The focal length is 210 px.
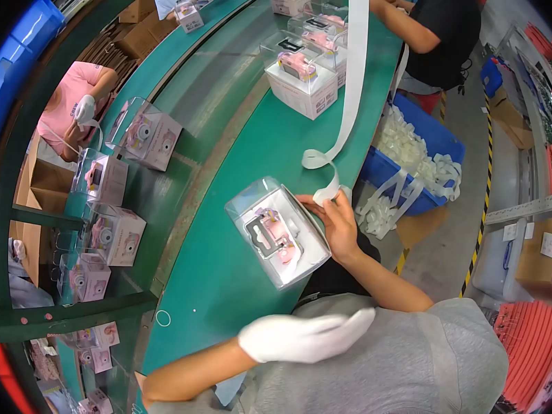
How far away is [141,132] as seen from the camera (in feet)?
1.459

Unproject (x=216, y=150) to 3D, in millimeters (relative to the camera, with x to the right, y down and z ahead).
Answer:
(-154, -146, 519)

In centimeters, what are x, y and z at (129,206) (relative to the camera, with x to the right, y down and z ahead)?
(-47.6, -0.8, 57.0)

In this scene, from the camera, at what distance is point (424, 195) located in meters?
0.775

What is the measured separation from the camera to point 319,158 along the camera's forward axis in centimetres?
42.2

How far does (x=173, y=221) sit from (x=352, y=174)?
45.0cm

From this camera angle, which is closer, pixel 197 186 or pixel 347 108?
pixel 347 108

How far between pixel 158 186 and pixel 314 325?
54.3 centimetres

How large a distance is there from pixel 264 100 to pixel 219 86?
0.218m

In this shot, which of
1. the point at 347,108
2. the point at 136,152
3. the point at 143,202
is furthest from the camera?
the point at 143,202

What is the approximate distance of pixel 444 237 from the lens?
945 mm

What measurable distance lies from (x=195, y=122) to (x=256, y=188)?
39.9cm

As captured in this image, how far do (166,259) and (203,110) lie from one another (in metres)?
0.464

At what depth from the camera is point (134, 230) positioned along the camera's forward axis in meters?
0.491

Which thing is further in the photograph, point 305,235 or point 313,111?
point 313,111

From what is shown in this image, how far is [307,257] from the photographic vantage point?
0.332m

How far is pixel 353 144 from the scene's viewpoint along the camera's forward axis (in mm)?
445

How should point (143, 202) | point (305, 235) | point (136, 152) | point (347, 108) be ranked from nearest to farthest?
point (305, 235)
point (347, 108)
point (136, 152)
point (143, 202)

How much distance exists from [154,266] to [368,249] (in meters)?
0.591

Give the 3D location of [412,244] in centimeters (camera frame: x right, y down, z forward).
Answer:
(79.1, 20.9, 103.4)

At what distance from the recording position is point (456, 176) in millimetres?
739

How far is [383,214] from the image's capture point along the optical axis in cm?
107.9

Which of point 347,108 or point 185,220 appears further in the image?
point 185,220
